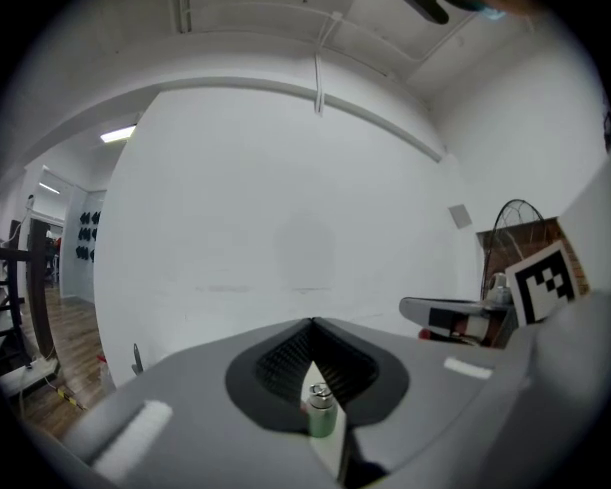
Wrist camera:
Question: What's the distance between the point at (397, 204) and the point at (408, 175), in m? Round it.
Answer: 0.29 m

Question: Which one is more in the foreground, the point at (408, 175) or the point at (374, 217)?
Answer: the point at (374, 217)

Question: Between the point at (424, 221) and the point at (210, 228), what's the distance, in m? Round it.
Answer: 1.15 m

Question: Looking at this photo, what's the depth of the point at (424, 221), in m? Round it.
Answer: 0.81 m

